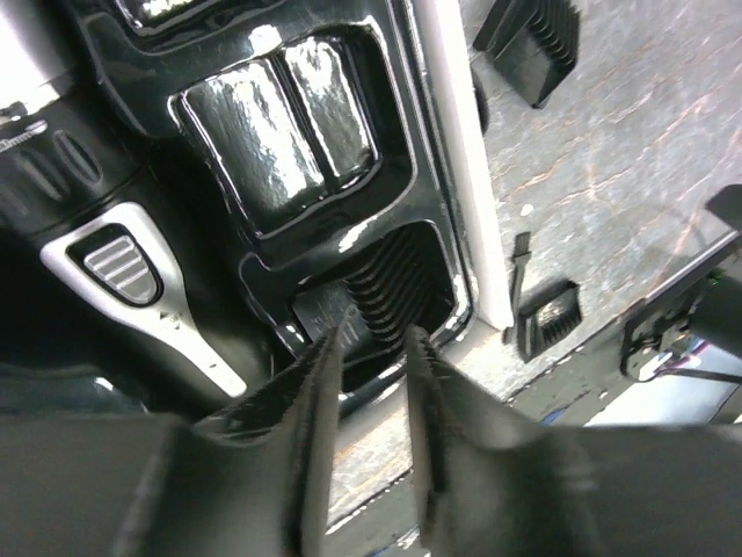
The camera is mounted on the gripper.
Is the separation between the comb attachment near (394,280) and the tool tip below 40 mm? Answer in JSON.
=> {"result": true}
